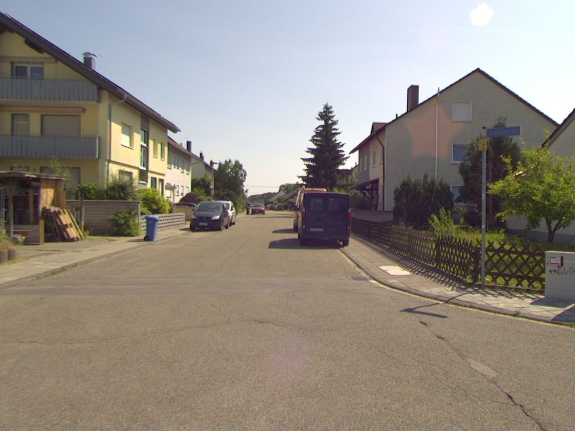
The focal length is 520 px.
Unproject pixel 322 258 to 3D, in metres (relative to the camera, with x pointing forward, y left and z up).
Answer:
(14.18, -0.97, -1.14)

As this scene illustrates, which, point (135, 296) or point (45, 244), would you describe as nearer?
point (135, 296)

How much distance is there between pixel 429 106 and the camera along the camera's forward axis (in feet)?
109

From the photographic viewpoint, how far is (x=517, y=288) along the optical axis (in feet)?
28.7

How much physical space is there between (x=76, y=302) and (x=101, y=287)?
131 cm

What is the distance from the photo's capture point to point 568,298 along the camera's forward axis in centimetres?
786

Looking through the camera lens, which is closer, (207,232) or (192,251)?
(192,251)

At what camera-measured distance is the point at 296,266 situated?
12291 mm

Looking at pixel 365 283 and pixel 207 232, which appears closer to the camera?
pixel 365 283

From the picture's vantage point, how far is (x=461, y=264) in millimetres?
10195

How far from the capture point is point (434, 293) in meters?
8.65

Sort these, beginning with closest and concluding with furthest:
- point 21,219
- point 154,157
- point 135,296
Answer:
point 135,296 < point 21,219 < point 154,157

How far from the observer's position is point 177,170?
5544cm

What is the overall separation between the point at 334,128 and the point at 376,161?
91.0ft

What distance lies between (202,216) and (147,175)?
30.6 ft

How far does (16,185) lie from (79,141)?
26.8 ft

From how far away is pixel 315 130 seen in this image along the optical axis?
64.1 meters

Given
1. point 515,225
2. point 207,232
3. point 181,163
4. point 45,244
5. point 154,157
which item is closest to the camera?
point 45,244

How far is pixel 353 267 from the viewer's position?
40.9ft

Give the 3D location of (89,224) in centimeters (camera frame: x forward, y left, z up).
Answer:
(2351, 868, -37)

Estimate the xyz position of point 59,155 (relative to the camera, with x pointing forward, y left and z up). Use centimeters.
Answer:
(2724, 1155, 296)

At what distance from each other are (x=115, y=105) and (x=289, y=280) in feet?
73.6

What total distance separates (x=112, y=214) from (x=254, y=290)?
52.1ft
